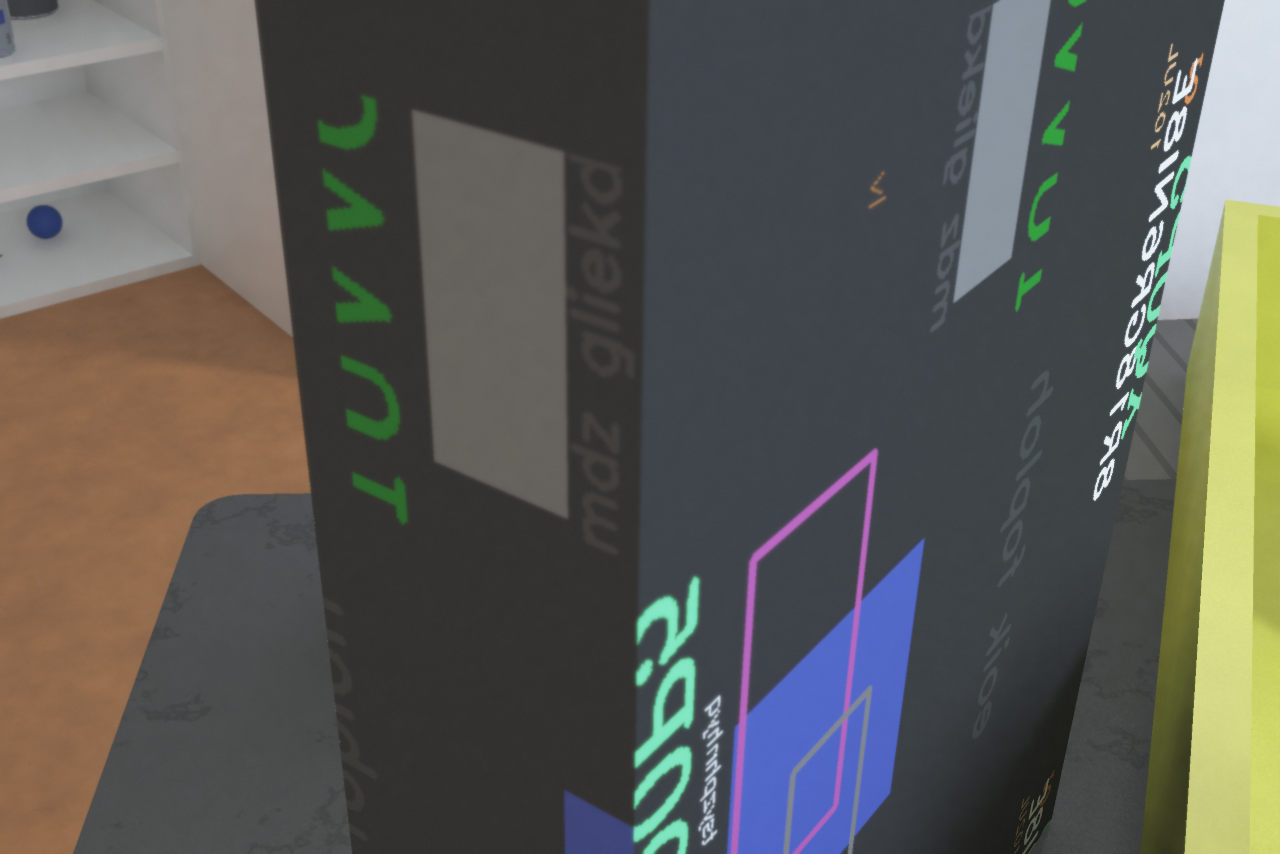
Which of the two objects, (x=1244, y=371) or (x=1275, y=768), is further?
(x=1244, y=371)

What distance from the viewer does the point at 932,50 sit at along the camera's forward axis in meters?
0.191

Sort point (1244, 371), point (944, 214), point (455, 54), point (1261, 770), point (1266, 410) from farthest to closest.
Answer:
point (1266, 410)
point (1244, 371)
point (1261, 770)
point (944, 214)
point (455, 54)

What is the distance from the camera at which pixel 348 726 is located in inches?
8.74

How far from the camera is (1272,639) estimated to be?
0.468 m

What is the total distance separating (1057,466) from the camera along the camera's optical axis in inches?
11.77

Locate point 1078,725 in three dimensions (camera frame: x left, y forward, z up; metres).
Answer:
(-0.127, 0.437, -0.086)

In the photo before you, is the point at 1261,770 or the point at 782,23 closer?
the point at 782,23

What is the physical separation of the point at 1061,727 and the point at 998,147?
0.667 ft

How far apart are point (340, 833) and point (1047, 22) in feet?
0.915

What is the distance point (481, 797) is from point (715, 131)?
0.335 ft

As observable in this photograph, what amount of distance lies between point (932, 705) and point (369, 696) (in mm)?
114

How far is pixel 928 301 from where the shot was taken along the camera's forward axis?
216 mm

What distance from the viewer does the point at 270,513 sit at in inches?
20.66

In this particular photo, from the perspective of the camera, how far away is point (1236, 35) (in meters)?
0.807

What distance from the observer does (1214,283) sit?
1.819ft

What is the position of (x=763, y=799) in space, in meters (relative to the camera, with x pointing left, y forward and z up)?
(-0.018, 0.224, -0.055)

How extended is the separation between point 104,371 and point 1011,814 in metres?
1.703

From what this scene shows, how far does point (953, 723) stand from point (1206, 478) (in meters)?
0.161

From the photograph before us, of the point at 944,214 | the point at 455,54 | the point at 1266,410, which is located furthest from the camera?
the point at 1266,410

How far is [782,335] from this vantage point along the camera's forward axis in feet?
0.594

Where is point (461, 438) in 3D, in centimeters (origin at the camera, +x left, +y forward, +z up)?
(2.1, 17.9, -0.1)
